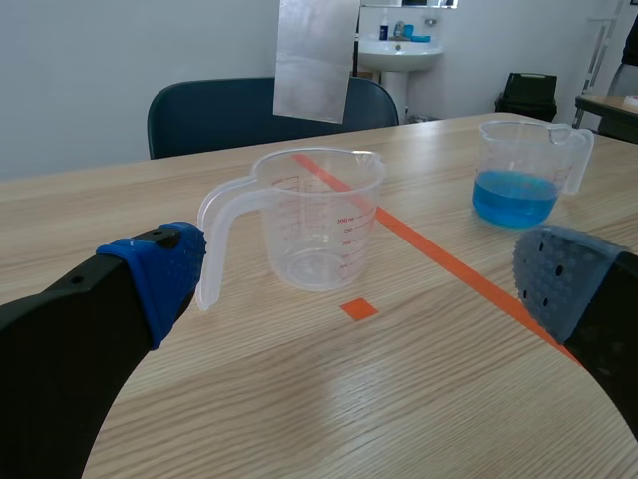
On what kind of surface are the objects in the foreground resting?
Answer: A light wood-grain table
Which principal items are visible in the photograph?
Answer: Two measuring jugs, a table, a chair, a sink and gripper fingers
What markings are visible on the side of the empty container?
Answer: The empty container bears red graduated measurement markings.
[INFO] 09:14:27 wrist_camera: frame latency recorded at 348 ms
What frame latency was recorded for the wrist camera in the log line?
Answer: The recorded frame latency was 348 ms.
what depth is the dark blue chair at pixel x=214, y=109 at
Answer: 65.0 cm
